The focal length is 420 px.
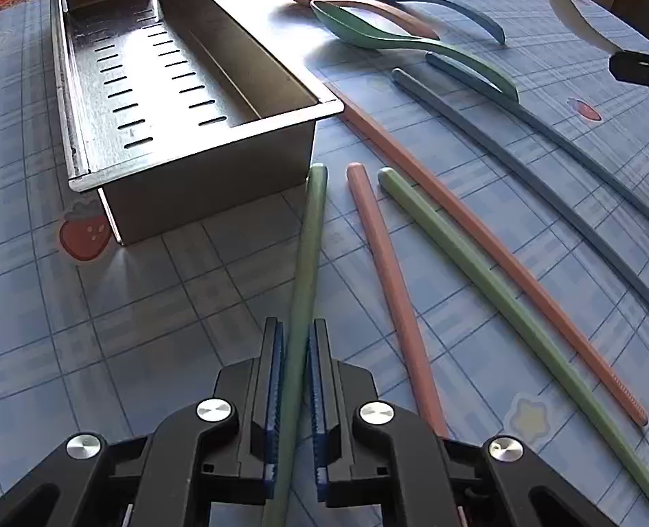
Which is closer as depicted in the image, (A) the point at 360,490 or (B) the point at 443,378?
(A) the point at 360,490

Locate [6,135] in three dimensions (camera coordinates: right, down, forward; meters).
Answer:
(-0.168, -0.064, 0.170)

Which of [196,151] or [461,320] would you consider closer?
[196,151]

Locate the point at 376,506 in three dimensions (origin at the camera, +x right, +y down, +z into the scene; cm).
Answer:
(1.6, 7.1, 10.8)

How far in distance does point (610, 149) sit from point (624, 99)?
4.44 inches

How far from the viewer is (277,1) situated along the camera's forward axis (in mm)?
283

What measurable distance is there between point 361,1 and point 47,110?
0.22m

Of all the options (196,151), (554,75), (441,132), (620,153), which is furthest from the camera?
(554,75)

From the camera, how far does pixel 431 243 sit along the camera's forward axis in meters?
0.17

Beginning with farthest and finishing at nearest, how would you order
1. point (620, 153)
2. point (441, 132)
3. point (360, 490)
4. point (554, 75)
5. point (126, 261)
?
point (554, 75), point (620, 153), point (441, 132), point (126, 261), point (360, 490)

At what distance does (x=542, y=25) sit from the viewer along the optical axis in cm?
34.8

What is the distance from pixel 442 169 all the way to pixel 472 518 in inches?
6.22

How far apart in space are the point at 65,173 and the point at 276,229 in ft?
0.33

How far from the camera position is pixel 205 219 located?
157mm

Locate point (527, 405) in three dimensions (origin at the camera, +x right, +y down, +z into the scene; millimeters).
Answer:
(71, 51, 130)

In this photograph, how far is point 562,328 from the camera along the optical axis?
14.7 cm

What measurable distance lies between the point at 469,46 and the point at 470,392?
26.1 cm

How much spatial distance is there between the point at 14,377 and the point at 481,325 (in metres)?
0.16

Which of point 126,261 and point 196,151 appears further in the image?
point 126,261

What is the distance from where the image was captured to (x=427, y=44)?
23.0 cm

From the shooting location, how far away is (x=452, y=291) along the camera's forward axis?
15.3 centimetres

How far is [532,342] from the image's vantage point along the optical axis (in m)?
0.14

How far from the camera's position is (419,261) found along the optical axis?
0.523ft
